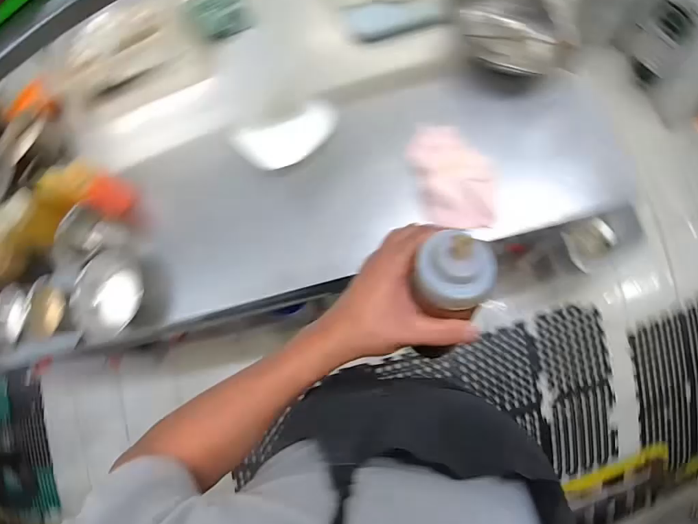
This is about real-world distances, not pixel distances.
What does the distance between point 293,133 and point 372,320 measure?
1.464ft

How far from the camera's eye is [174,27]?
81.1 centimetres

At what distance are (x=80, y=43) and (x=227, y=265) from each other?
68.7cm

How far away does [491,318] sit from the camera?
4.663 feet

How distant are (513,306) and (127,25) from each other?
1.459 meters

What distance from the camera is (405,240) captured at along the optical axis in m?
0.392

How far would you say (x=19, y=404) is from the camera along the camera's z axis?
154.8cm

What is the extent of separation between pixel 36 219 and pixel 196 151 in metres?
0.351

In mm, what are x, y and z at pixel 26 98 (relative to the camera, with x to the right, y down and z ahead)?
(-759, -438, 760)

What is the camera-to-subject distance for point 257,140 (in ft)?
2.261

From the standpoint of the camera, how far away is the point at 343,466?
0.240m

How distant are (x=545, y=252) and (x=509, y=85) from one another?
0.673 m

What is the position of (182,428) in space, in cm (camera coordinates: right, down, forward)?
(-15.2, 15.8, 35.3)

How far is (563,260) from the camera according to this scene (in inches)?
50.86

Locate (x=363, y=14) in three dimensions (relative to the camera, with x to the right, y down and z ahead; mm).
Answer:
(59, -492, 746)

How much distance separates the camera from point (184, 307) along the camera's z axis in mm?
764

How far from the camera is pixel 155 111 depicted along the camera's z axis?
80.2 cm
